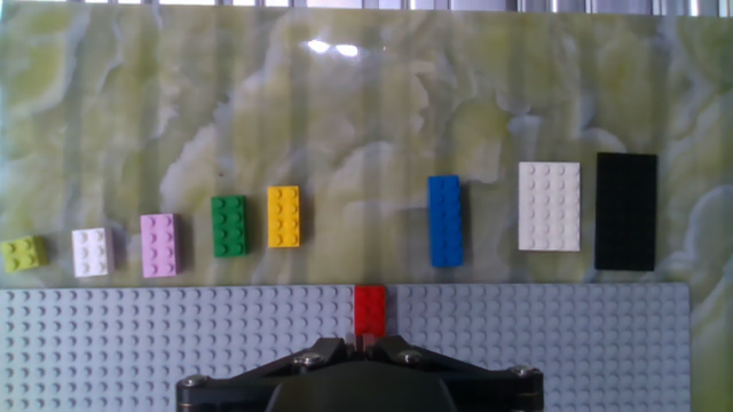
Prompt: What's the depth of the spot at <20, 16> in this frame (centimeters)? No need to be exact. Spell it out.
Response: Twenty-eight centimetres

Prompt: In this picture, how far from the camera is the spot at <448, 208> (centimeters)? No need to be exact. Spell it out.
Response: Twenty-seven centimetres

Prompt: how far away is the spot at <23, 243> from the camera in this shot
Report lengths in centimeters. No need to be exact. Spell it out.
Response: Twenty-six centimetres

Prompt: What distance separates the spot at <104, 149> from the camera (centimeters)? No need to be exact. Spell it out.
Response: Twenty-eight centimetres

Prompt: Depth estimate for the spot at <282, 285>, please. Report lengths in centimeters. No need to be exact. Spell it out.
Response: Twenty-eight centimetres

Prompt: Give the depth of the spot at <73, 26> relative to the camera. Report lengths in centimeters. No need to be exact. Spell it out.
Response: Twenty-eight centimetres

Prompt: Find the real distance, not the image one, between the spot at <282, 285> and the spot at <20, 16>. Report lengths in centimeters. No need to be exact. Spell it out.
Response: Twenty centimetres

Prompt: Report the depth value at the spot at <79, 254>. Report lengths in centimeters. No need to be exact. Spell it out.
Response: Twenty-six centimetres

